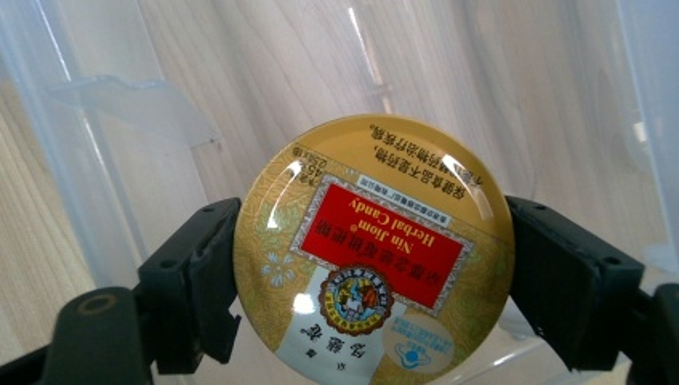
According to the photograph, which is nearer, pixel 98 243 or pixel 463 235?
pixel 463 235

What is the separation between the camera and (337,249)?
81 mm

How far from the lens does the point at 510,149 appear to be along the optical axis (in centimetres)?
19.5

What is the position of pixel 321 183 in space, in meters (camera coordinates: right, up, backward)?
(-0.004, 0.002, -0.080)

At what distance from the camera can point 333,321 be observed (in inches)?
3.22

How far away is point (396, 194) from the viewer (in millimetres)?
80

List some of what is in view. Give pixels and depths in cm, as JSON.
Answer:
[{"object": "round candy tin", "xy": [372, 247], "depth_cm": 8.1}]

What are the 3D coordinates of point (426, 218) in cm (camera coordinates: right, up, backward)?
(2.1, -0.6, -8.1)

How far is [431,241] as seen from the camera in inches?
3.19

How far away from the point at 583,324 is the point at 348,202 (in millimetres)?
53

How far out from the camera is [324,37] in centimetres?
17.2

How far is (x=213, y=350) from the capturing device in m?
0.073

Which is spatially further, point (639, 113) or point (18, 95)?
point (639, 113)

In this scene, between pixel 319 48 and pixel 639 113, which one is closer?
pixel 319 48

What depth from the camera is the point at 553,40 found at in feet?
0.643

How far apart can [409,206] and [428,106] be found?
0.119m

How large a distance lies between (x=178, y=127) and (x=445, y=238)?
5.30 inches

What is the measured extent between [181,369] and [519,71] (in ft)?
0.685
